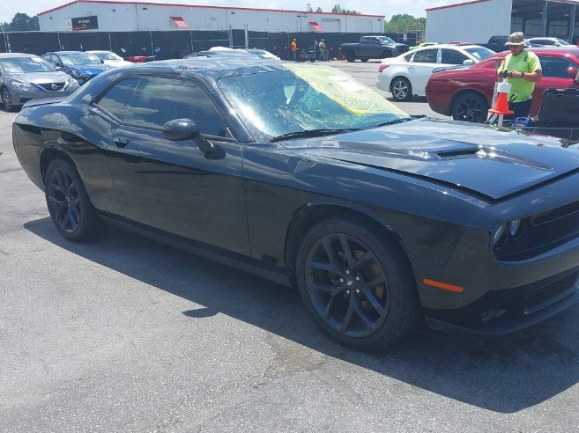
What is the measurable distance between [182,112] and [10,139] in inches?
349

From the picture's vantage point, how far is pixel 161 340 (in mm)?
3553

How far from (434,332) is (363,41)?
39815 millimetres

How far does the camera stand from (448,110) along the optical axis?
36.8ft

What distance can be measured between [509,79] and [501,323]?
5502mm

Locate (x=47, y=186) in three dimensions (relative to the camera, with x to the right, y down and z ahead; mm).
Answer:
(-2195, -275, 5574)

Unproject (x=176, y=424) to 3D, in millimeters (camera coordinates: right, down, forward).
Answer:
(-507, 939, 2736)

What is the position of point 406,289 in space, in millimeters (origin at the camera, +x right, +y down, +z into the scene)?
(576, 362, 2950)

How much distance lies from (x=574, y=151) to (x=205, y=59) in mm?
2702

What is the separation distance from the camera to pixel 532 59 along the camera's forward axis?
24.4 feet

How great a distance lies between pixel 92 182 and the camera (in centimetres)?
489

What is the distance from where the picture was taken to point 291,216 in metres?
3.41

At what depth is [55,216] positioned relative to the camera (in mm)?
5514

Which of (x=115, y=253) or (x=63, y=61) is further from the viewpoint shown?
(x=63, y=61)

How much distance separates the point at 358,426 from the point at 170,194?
217cm

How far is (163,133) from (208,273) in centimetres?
116

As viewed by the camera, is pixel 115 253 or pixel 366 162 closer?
pixel 366 162

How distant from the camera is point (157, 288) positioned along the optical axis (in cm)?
434

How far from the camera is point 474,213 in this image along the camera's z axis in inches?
106

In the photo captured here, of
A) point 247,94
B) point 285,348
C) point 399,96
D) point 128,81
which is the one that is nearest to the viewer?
point 285,348

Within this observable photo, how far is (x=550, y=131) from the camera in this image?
6382 mm

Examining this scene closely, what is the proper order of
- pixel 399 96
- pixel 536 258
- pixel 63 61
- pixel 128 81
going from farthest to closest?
pixel 63 61 > pixel 399 96 > pixel 128 81 > pixel 536 258
